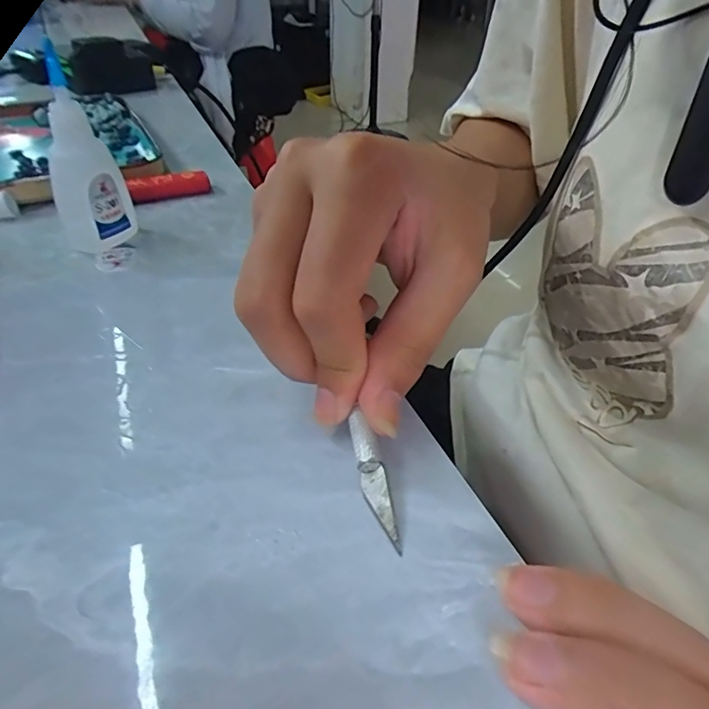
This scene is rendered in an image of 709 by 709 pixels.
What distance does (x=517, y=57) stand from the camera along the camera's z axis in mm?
275

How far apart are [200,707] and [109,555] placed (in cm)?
4.4

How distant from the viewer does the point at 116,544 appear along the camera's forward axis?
127 millimetres

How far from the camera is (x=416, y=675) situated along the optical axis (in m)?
0.105

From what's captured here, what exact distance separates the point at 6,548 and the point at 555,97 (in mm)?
293

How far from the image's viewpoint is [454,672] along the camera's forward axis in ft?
0.347

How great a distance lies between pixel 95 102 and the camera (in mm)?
412

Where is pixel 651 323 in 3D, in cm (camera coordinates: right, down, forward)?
(11.7, -1.2, 19.6)

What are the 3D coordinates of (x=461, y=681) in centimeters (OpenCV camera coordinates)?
(2.2, 6.8, 10.4)

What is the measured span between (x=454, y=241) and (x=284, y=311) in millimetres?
55

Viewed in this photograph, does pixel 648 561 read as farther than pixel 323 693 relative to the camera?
Yes

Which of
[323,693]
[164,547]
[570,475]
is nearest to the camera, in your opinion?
[323,693]

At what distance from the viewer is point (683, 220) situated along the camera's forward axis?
0.180 m

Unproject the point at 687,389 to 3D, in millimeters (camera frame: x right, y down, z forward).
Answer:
(127, 13, 191)

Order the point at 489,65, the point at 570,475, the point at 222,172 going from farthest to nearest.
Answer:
the point at 222,172
the point at 489,65
the point at 570,475

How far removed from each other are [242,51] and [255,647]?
1.533 m

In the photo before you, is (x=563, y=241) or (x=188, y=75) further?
(x=188, y=75)

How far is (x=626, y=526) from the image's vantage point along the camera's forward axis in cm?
24.3

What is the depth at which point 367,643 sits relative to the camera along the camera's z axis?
0.110 metres

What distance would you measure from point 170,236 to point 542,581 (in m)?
0.228

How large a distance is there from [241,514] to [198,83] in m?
1.392

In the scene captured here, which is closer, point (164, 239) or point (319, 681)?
point (319, 681)

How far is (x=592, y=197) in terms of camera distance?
0.209 metres
